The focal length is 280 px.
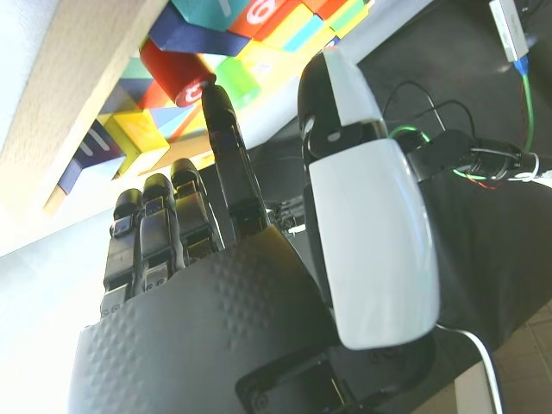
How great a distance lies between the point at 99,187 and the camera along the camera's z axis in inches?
6.33
